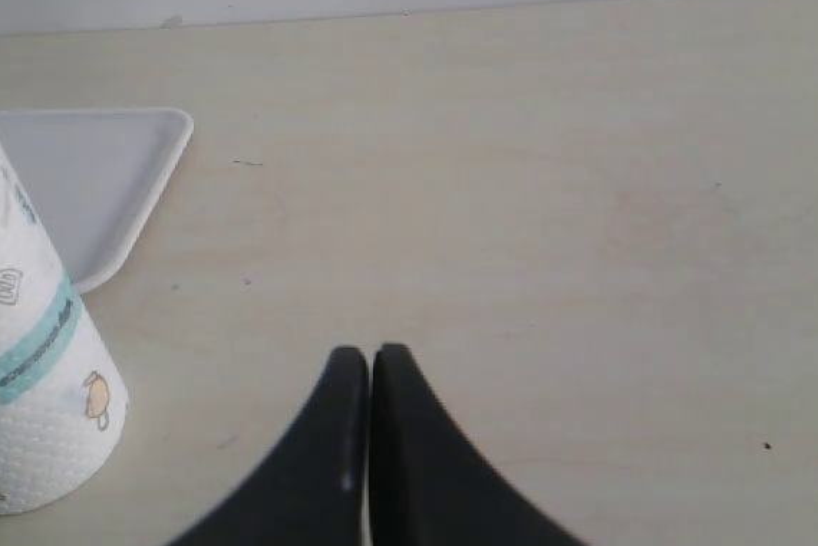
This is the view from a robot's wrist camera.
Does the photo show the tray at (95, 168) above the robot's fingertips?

Yes

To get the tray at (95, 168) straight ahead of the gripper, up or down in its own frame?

Down

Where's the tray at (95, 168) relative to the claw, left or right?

Left

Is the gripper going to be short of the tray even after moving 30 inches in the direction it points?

No

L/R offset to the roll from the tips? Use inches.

4.9 inches to the left

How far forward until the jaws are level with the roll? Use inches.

Roughly 4.6 inches

